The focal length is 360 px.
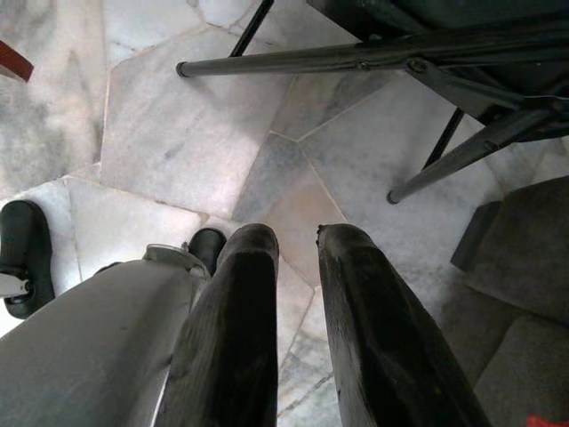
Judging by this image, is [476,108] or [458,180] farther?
[458,180]

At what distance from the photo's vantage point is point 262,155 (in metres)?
0.650

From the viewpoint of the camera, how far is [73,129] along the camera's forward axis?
608mm

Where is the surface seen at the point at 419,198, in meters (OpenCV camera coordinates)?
(0.266, -0.020, 0.687)

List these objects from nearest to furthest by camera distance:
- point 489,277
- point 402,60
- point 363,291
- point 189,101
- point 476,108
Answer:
point 363,291, point 402,60, point 476,108, point 489,277, point 189,101

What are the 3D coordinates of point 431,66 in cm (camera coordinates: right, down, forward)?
(11.2, -10.7, 26.6)

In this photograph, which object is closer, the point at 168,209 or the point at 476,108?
the point at 476,108

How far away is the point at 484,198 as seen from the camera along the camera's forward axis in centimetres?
70.5

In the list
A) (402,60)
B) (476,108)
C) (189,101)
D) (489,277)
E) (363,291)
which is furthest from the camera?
(189,101)

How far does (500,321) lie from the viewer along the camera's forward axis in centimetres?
49.6

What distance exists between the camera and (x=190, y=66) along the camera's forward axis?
0.560 meters

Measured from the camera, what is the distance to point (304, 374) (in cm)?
67.2

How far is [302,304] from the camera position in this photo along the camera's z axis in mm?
668

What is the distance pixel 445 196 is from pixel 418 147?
0.111 m

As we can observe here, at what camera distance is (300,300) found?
0.667m

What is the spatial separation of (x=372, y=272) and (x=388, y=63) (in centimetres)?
26.7

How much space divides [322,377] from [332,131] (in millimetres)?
467

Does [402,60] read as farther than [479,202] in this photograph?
No

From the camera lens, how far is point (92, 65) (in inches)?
24.01

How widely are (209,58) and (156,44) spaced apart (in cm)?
9.1

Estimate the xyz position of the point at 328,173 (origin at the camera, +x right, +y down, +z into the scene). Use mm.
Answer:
(86, -66, 665)

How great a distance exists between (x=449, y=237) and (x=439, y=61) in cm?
51.2

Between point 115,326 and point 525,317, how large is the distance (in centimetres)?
49.7
